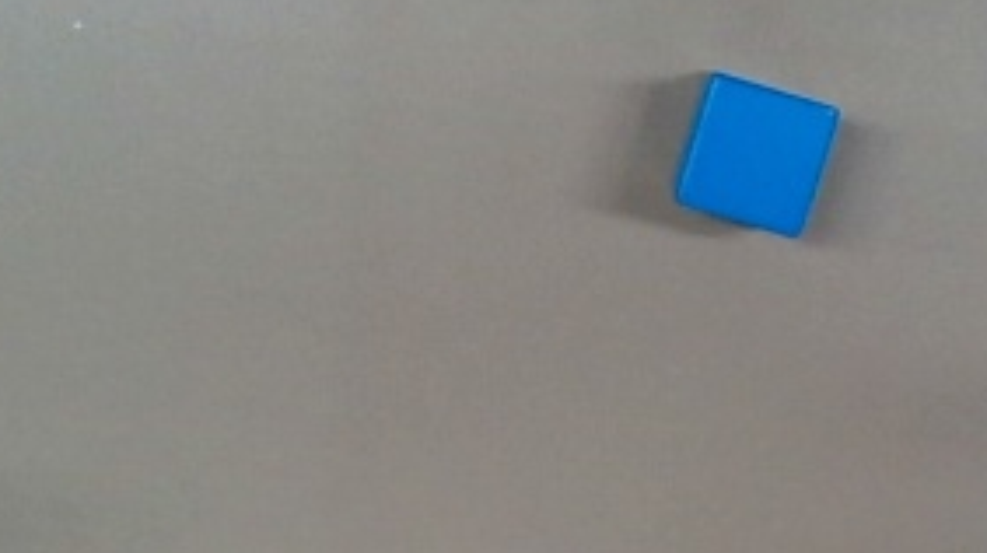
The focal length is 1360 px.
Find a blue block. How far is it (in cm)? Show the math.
Position in the image: (754, 159)
Endpoints: (690, 135), (820, 175)
Size in the image = √((820 − 690)² + (175 − 135)²) = 136 px
Real size ≈ 5.0 cm
Distance from the camera = focal length × real size ÷ size in the image = 1360 × 5.0 ÷ 136 = 50.0 cm
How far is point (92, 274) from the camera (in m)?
0.553
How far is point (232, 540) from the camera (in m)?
0.583
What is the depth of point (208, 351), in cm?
56.2
